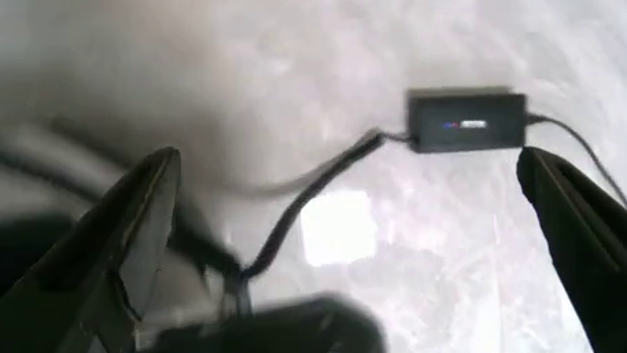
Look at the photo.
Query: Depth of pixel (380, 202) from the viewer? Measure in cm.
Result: 79.7
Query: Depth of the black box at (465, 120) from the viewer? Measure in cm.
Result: 74.8
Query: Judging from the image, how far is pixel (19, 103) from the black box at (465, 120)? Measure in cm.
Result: 71.9
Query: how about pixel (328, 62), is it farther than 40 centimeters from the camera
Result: yes
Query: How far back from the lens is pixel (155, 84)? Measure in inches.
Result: 28.6
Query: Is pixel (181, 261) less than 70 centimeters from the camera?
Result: yes
